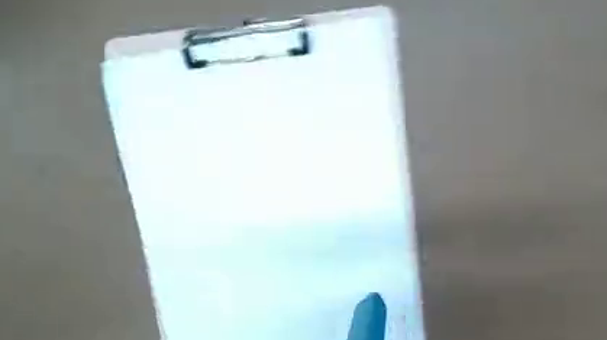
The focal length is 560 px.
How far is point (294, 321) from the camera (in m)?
0.463
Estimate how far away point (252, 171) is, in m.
0.437
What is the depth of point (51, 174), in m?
0.445
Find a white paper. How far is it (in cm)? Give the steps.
Position in the image: (267, 193)
Edge pixels: (139, 228), (412, 195)
Apparent size = sqrt((412 - 139)^2 + (228 - 195)^2) = 275 px
Actual size ≈ 22.1 cm
Depth = focal length * actual size / apparent size = 560 * 22.1 / 275 = 45.0 cm
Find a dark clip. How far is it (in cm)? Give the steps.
Position in the image: (245, 41)
Edge pixels: (181, 51), (309, 35)
Apparent size = sqrt((309 - 181)^2 + (51 - 35)^2) = 129 px
Actual size ≈ 9.7 cm
Depth = focal length * actual size / apparent size = 560 * 9.7 / 129 = 42.1 cm
